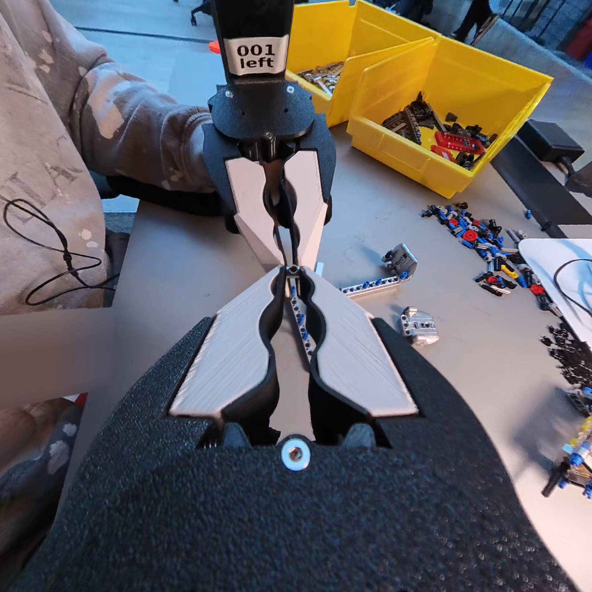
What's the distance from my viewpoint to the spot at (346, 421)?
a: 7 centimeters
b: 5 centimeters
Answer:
a: 7 centimeters
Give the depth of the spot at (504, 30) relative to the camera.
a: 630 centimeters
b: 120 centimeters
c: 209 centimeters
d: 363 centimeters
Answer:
d: 363 centimeters
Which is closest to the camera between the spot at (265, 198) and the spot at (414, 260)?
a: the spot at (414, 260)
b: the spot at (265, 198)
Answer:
b: the spot at (265, 198)
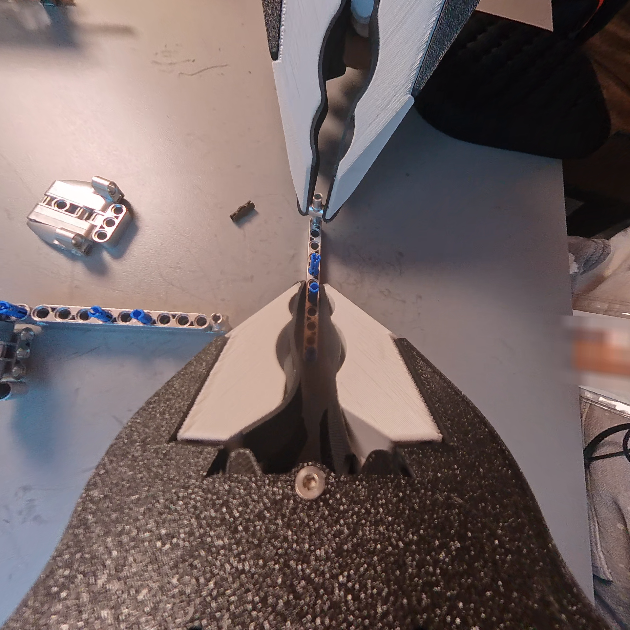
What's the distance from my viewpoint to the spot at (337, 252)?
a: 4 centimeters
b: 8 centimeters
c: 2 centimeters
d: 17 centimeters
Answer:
d: 17 centimeters
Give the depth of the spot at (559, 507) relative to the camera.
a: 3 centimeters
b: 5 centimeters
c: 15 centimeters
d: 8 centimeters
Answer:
c: 15 centimeters
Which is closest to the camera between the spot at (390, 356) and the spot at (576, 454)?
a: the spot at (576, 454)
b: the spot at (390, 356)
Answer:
b: the spot at (390, 356)
